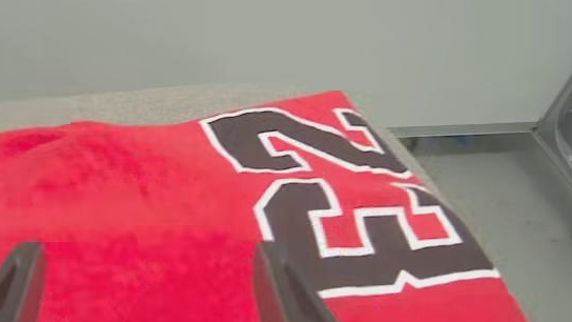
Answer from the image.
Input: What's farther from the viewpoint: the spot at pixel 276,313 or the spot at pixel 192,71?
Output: The spot at pixel 192,71
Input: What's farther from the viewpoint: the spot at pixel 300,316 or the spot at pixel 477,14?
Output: The spot at pixel 477,14
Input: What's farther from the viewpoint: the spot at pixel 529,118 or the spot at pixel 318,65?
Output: The spot at pixel 529,118
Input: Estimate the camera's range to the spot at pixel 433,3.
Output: 0.665 meters
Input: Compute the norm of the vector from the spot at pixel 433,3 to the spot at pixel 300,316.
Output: 0.628 meters
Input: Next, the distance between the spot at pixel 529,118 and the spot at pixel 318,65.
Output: 0.338 meters
